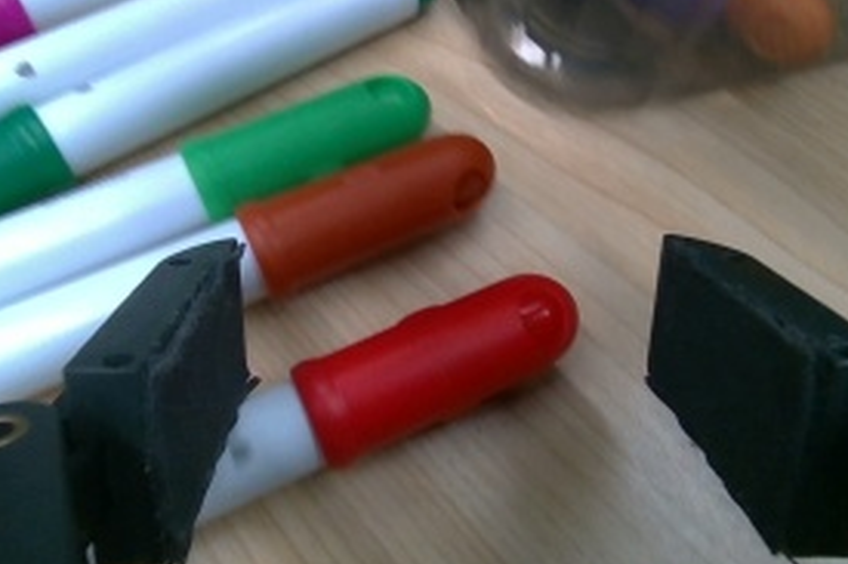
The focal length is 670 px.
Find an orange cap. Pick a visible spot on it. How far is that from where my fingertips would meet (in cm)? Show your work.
Where the fingertips would meet: at (447, 273), depth: about 11.2 cm
Orange cap: at (343, 220), depth: about 11.3 cm
Ahead = object depth - fingertip depth = 11.3 - 11.2 = 0.1 cm
Right of the fingertips: about -1.7 cm
Down from the fingertips: about -0.9 cm
Distance = sqrt(ahead^2 + right^2 + down^2) = sqrt(0.1^2 + (-1.7)^2 + (-0.9)^2) = 1.9 cm
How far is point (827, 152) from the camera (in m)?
0.144
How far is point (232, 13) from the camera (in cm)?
13.8
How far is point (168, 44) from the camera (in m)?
0.133
